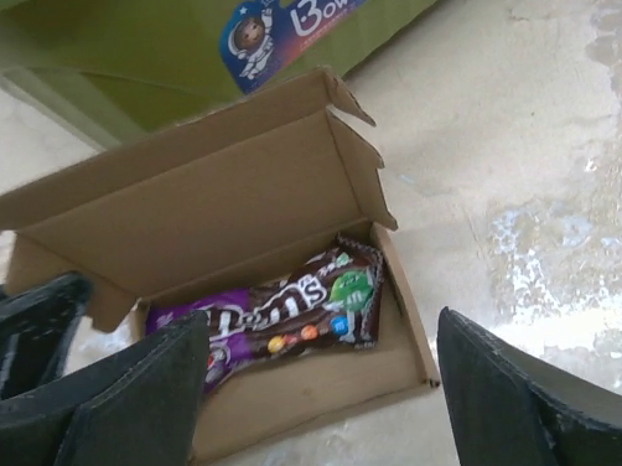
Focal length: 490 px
Given the surface at column 492, row 16 and the purple candy bag at column 291, row 311, return the one closer to the camera.
purple candy bag at column 291, row 311

distance from camera to the surface at column 140, row 133 (inches)? Number only.
8.6

Of the surface at column 50, row 94 and the surface at column 601, row 30, which is a longer way from the camera?
surface at column 601, row 30

